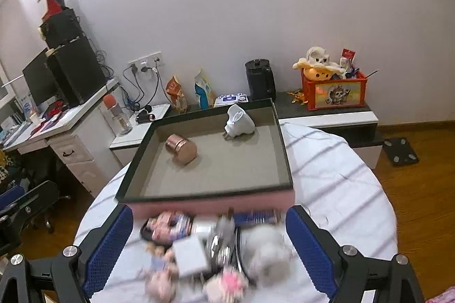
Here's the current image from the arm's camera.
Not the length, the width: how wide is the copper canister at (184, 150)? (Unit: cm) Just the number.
6.9
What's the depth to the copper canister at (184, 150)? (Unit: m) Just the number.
0.412
